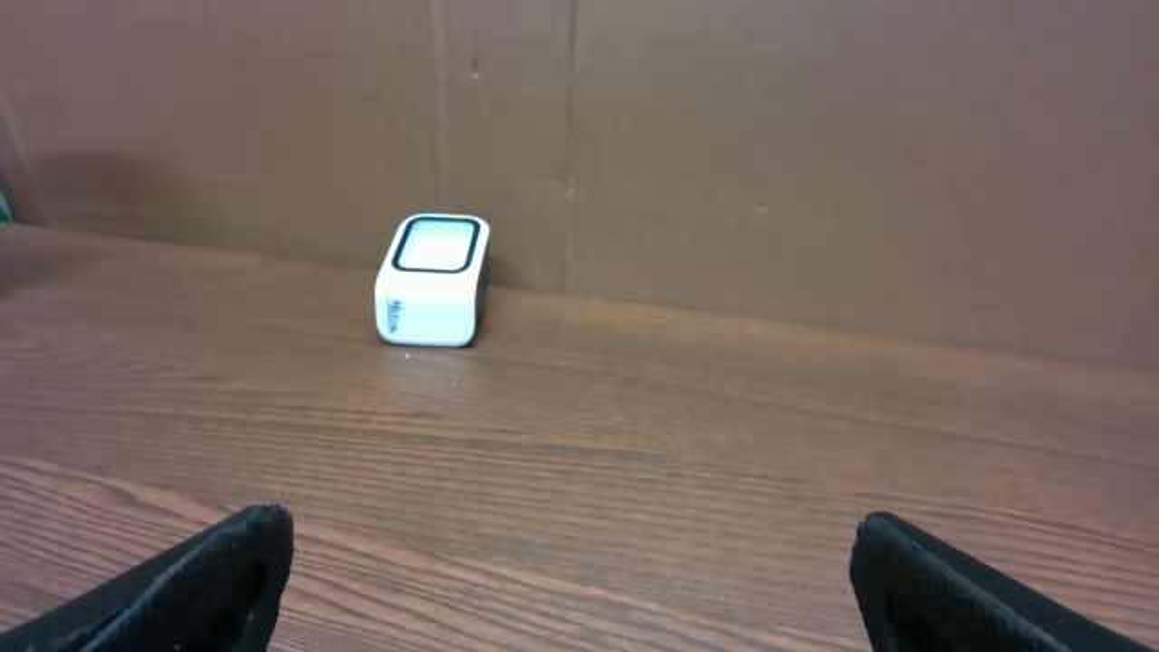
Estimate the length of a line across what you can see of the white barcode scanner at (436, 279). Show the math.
Real span ≈ 9.6 cm
Endpoints: (377, 277), (486, 282)
Span in pixels = √((486 − 377)² + (282 − 277)²) = 109 px
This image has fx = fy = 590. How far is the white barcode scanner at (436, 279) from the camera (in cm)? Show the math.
Depth = focal length × real span ÷ span in pixels = 590 × 9.6 ÷ 109 = 52.0 cm
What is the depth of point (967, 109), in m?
0.50
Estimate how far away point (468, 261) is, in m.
0.54
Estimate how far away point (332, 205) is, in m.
0.70
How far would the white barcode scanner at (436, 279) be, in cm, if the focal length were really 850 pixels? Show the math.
Depth = focal length × real span ÷ span in pixels = 850 × 9.6 ÷ 109 = 74.9 cm
